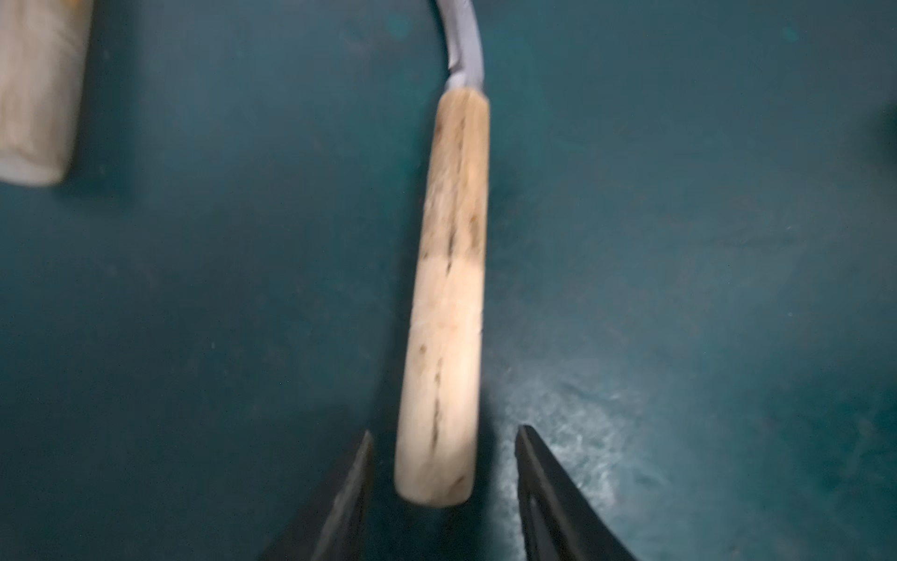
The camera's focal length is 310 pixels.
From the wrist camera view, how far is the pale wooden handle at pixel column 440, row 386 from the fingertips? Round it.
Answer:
1 in
